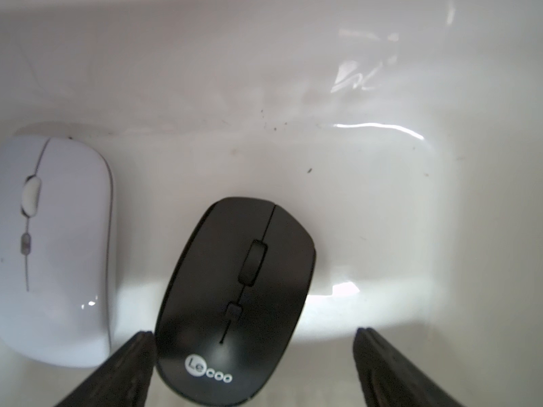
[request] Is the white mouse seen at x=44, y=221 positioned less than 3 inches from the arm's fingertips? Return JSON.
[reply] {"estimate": false}
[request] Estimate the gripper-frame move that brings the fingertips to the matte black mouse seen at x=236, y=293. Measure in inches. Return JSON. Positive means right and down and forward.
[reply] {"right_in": -0.3, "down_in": -0.6, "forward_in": 0.3}
